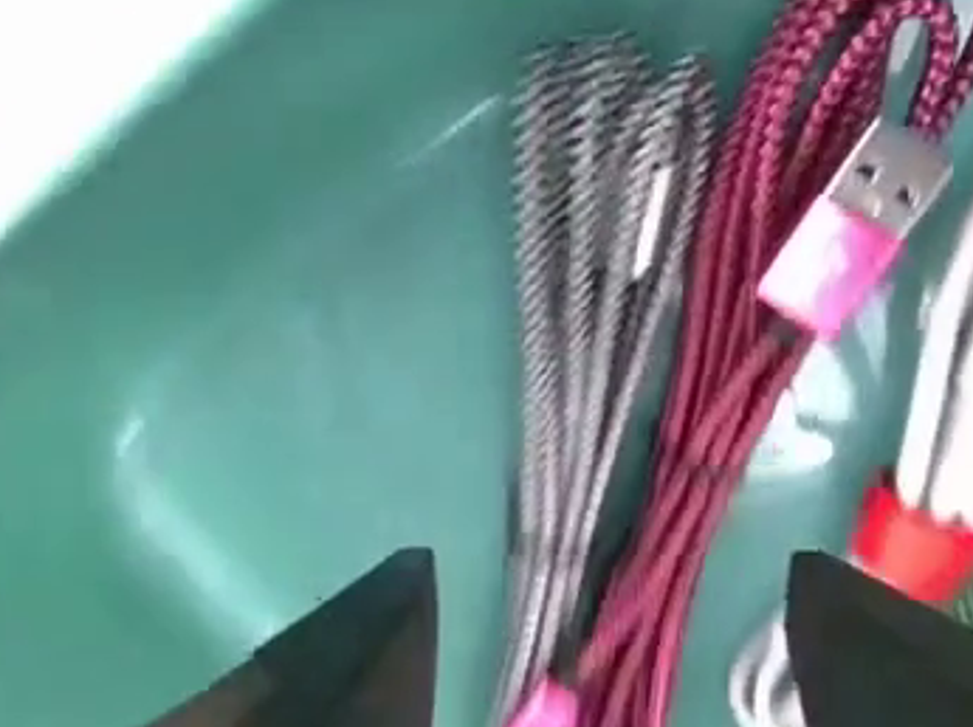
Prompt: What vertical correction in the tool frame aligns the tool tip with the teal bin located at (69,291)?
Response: up: 2.4cm

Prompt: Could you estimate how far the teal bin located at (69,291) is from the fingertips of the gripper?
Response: 12.1cm

